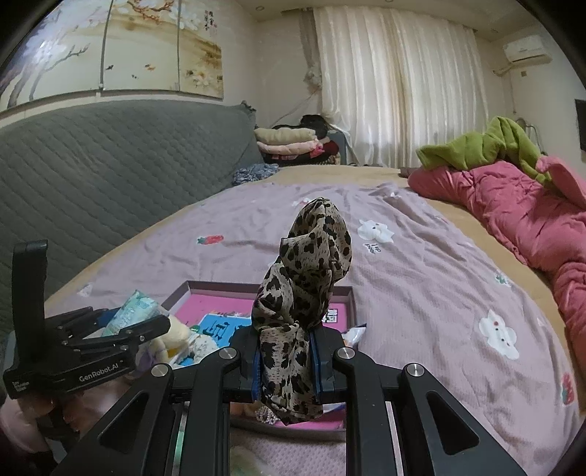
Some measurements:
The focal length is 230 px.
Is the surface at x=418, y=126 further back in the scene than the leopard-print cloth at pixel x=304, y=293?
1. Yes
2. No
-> 1. Yes
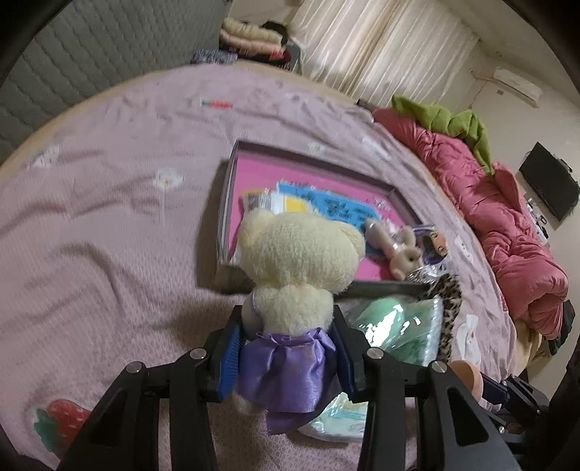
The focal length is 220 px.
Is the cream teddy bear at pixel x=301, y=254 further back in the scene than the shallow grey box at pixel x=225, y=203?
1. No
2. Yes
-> 1. No
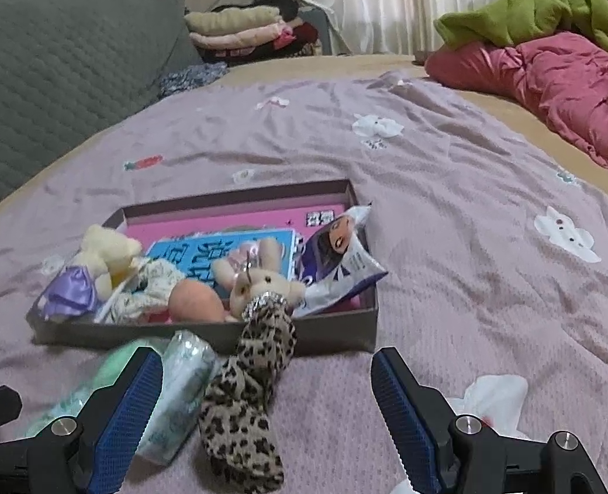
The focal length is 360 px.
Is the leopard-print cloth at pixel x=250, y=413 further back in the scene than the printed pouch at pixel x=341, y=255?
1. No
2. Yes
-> 1. No
